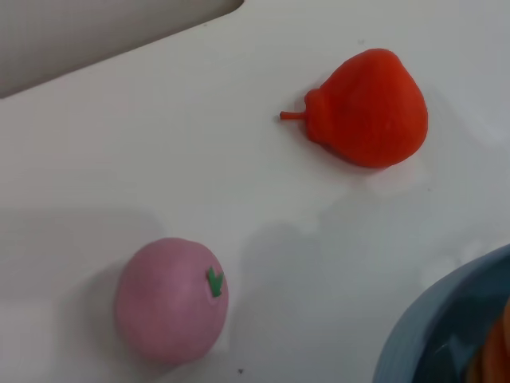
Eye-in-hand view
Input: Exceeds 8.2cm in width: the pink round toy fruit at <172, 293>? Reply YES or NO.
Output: NO
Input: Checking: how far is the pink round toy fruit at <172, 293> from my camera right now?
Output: 23.0cm
